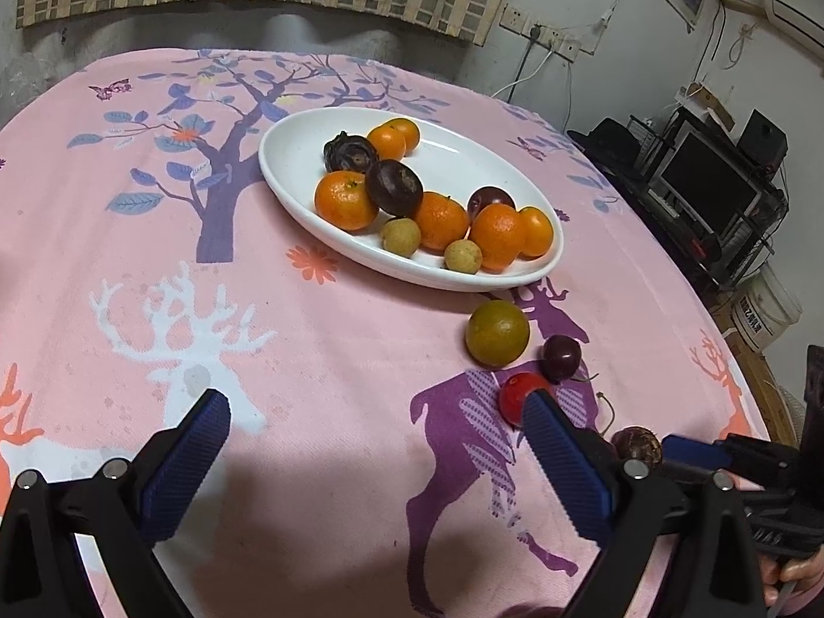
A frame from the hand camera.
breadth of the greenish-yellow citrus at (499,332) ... 3.8 cm
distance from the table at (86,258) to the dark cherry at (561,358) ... 29.7 cm
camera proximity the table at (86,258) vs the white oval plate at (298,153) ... The table
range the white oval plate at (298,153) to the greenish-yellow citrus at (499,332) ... 21.9 cm
